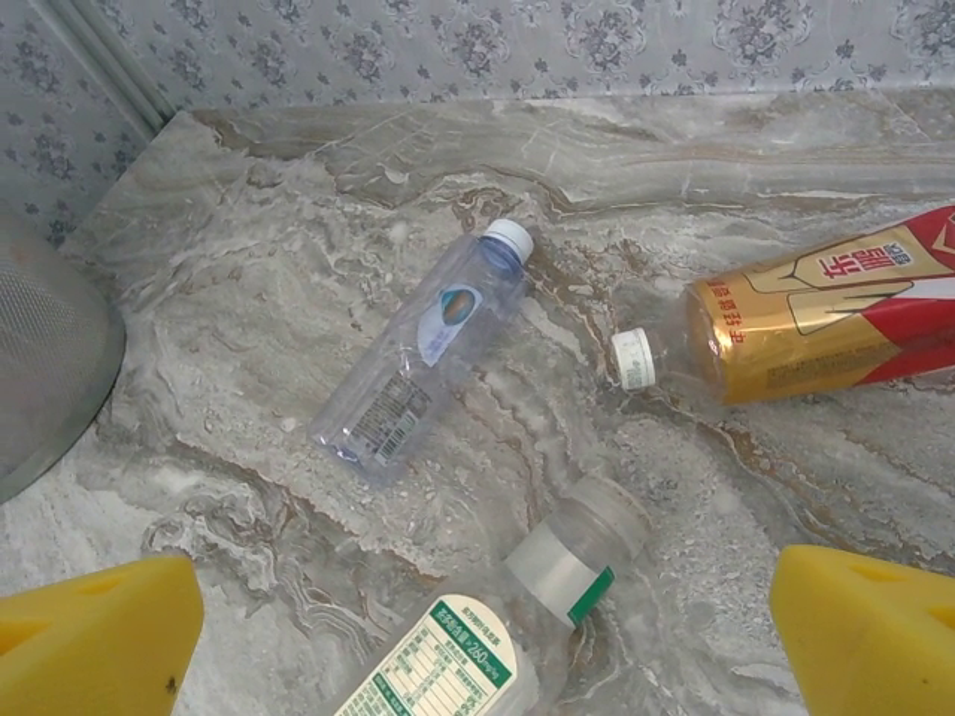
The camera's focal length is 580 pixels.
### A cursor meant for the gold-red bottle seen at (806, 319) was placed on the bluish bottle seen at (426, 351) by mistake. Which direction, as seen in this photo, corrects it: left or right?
right

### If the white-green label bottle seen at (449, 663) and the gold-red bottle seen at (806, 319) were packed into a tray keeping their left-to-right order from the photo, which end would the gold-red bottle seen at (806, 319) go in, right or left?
right

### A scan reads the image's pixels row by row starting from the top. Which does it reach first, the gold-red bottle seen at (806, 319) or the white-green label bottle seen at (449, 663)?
the gold-red bottle

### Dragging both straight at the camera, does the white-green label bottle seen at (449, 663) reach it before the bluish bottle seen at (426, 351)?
yes

